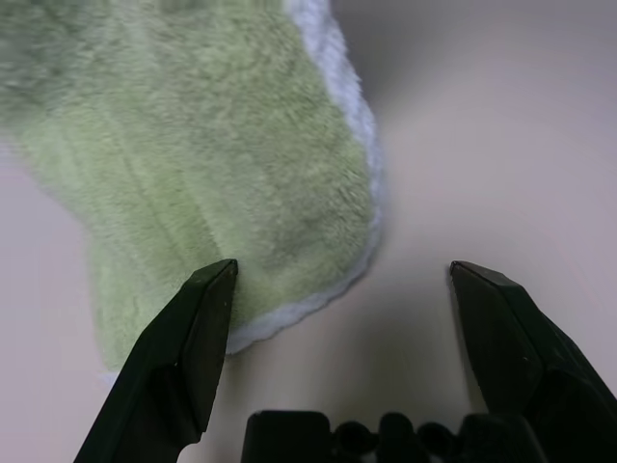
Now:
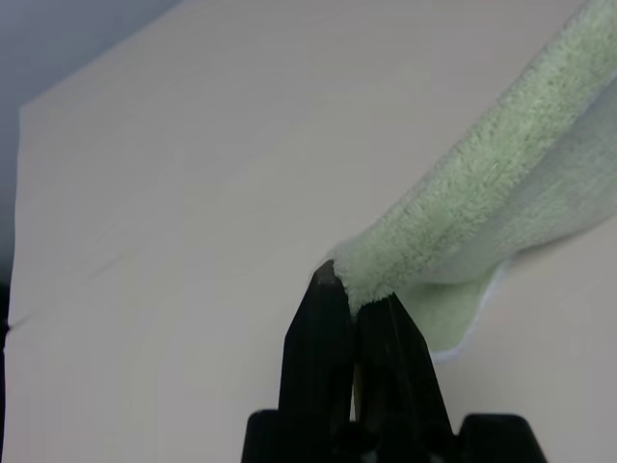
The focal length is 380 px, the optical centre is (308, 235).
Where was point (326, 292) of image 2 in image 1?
on the gripper
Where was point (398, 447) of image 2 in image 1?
on the gripper
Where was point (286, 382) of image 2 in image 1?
on the gripper
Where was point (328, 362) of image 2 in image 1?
on the gripper
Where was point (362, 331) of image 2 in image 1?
on the gripper
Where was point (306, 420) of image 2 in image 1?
on the gripper
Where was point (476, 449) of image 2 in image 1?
on the gripper
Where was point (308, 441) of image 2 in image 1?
on the gripper
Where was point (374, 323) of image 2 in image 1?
on the gripper
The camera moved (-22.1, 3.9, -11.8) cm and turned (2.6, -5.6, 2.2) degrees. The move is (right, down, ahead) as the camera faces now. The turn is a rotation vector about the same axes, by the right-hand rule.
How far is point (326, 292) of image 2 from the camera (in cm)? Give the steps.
Same point in image 1: it moves with the camera, so can't triangulate
Depth by eye ≈ 9.6 cm
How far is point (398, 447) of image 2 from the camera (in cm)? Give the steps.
Same point in image 1: it moves with the camera, so can't triangulate
Depth by eye ≈ 6.0 cm
